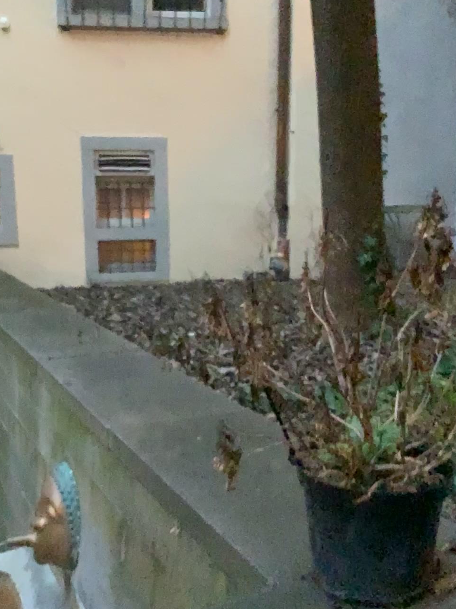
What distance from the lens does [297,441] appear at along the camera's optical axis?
136 centimetres

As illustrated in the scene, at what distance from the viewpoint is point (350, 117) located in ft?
13.3

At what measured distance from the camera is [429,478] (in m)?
1.31

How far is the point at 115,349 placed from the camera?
127 inches

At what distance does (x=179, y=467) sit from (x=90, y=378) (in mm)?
932

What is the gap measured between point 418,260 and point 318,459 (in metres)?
0.39

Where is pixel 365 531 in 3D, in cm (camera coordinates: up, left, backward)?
(-38, -23, -127)

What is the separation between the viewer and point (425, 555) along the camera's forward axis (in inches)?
52.6

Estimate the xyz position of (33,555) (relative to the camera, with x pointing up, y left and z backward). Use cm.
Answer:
(-96, 74, -284)

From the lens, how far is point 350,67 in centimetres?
396

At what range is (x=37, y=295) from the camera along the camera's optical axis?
4568 millimetres

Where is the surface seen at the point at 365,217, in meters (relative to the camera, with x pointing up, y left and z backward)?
(0.47, -0.74, -4.19)

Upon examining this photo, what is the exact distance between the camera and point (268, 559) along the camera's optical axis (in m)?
1.45

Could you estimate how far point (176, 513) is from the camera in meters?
1.78
